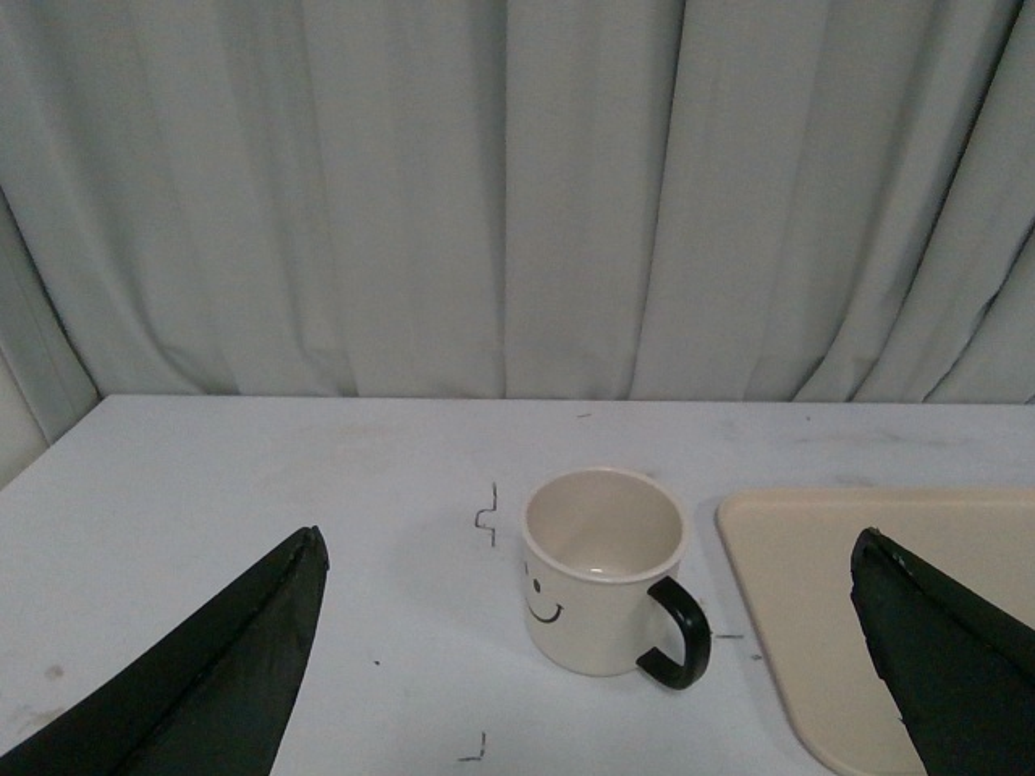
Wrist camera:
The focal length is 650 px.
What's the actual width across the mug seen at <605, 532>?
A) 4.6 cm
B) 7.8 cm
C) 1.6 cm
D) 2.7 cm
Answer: B) 7.8 cm
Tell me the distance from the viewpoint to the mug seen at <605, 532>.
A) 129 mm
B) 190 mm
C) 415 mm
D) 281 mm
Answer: C) 415 mm
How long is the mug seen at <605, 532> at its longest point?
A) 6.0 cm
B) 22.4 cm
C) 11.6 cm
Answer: C) 11.6 cm
